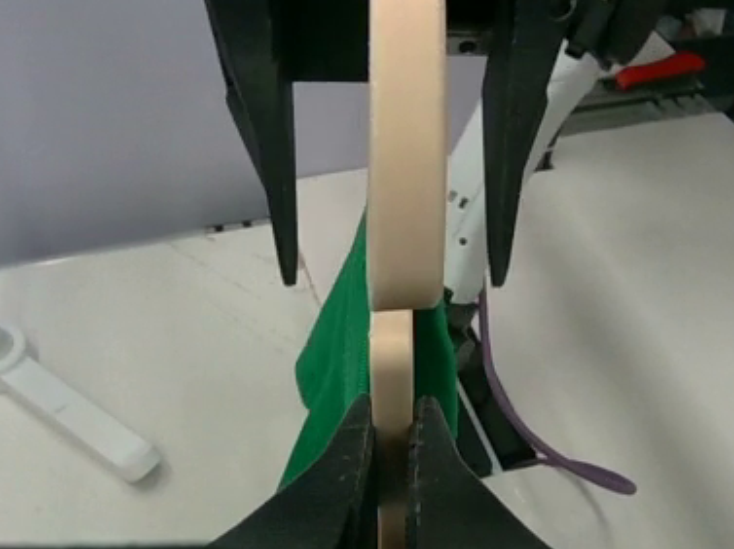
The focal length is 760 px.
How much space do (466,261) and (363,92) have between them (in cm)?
33.0

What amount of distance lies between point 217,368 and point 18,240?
0.898ft

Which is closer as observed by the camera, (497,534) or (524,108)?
(497,534)

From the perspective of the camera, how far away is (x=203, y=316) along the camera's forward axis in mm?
731

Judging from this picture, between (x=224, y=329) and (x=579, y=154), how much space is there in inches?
19.30

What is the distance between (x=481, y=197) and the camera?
534 mm

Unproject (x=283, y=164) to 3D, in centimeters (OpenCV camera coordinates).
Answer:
(-2.3, -3.1, 22.1)

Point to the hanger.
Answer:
(403, 82)

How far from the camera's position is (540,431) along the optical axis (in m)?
0.650

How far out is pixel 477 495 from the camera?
0.092 m

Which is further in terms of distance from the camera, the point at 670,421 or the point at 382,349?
the point at 670,421

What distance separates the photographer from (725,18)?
274.9cm

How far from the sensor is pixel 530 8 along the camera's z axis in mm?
203

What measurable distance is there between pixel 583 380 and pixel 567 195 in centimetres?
26.8

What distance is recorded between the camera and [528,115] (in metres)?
0.213

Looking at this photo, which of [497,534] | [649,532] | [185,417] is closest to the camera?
[497,534]

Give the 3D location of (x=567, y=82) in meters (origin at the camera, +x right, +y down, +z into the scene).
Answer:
(0.132, -0.125, 0.495)

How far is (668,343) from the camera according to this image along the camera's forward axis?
72.6 cm
